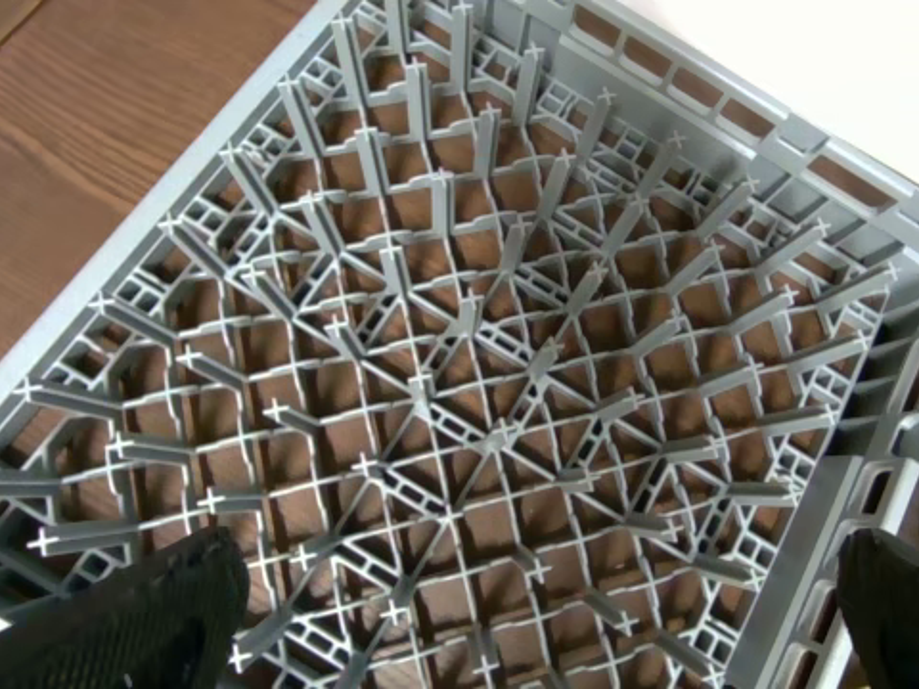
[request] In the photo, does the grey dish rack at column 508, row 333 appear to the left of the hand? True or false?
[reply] True
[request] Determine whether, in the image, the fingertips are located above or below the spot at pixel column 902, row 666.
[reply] Above
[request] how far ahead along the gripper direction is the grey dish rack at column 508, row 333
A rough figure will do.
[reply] 32 centimetres
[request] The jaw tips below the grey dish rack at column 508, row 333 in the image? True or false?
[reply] True
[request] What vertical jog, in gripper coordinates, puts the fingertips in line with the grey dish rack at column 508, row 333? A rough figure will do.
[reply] 11 centimetres down
